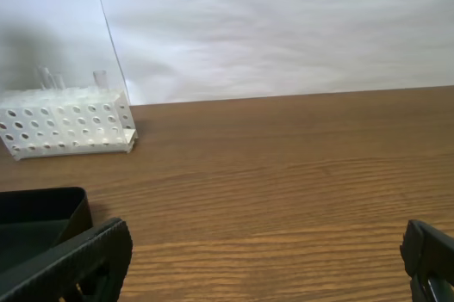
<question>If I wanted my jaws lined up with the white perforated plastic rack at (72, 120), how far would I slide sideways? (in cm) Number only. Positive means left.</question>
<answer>31</answer>
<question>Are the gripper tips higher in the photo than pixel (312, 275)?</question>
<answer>yes</answer>
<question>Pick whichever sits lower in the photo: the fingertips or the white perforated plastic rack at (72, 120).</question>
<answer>the fingertips</answer>
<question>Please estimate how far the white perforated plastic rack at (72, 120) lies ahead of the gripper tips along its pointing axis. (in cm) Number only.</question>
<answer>29</answer>
